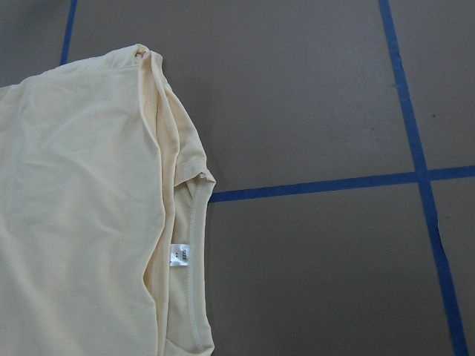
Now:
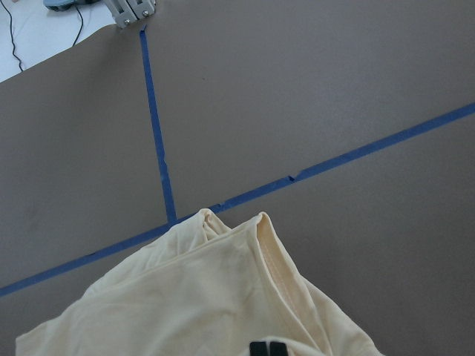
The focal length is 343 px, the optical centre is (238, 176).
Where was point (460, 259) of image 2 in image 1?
[235, 324]
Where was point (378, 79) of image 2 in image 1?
[256, 125]
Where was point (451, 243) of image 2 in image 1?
[235, 308]
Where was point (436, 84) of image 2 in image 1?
[299, 149]
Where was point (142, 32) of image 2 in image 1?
out of view
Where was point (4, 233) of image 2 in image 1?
out of view
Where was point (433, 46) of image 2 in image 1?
[319, 104]
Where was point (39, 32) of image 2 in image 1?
out of view
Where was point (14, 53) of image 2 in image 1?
out of view
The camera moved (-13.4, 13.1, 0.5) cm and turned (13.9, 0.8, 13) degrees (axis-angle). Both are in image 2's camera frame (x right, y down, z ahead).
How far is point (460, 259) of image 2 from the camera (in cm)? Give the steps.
In image 1: (235, 324)
Lens distortion: small
With the camera's turn undone = (235, 324) rotated by (-13.9, -0.8, -13) degrees = (278, 433)
Parallax in x = 278 - 460 = -182 px
Pixels from centre = 278 - 238 = 40 px
Depth = (focal length * move right - pixels from centre * move ahead) / parallax = (343 * (-13.4) - 40 * 0.5) / (-182) = (-4596.2 - 20) / (-182) = -4616.2 / (-182) = 25.4 cm
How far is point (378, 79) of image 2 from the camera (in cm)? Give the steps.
In image 1: (256, 125)
Lens distortion: small
With the camera's turn undone = (256, 125) rotated by (-13.9, -0.8, -13) degrees = (249, 206)
Parallax in x = 249 - 378 = -129 px
Pixels from centre = 249 - 238 = 11 px
Depth = (focal length * move right - pixels from centre * move ahead) / parallax = (343 * (-13.4) - 11 * 0.5) / (-129) = (-4596.2 - 5.5) / (-129) = -4601.7 / (-129) = 35.7 cm
